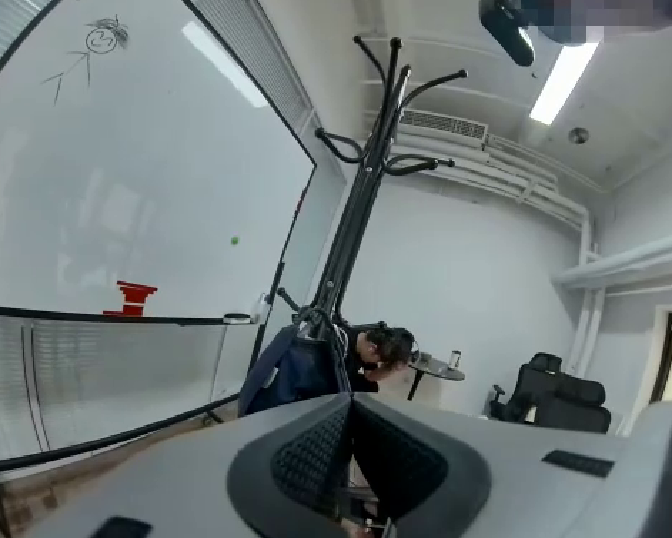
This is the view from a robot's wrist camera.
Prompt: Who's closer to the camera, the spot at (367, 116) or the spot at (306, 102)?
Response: spot at (306, 102)

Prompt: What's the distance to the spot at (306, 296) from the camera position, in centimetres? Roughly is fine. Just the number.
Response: 224

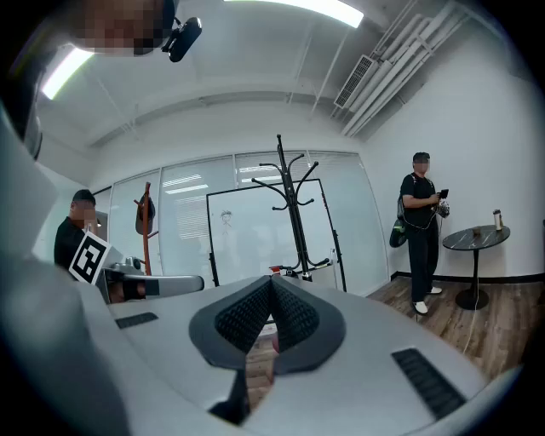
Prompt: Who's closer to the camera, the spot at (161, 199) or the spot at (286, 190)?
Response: spot at (286, 190)

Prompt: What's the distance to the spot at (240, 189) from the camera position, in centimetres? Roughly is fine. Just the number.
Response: 118

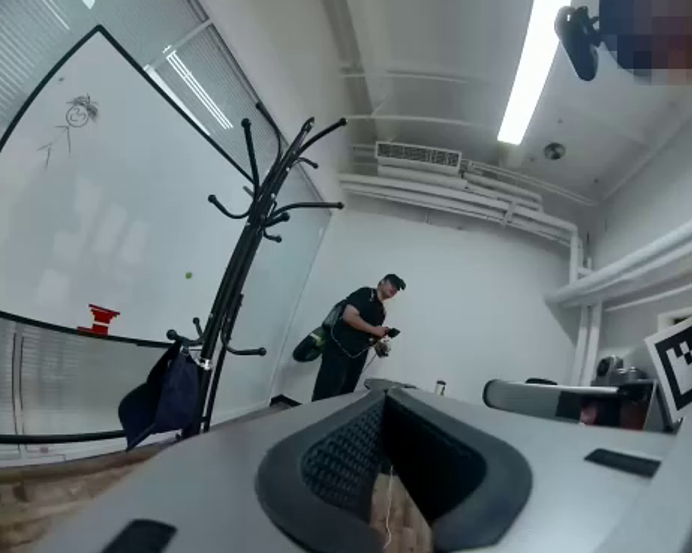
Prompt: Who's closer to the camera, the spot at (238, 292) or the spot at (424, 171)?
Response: spot at (238, 292)

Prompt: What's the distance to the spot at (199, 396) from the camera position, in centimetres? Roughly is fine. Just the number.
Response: 48

